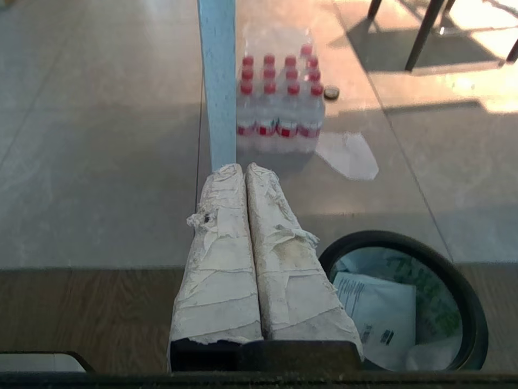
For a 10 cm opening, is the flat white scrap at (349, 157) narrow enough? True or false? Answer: False
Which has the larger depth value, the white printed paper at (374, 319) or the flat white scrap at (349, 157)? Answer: The flat white scrap
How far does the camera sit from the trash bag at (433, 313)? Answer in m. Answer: 0.532 m
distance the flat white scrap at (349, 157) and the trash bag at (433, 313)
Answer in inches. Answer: 23.6 in
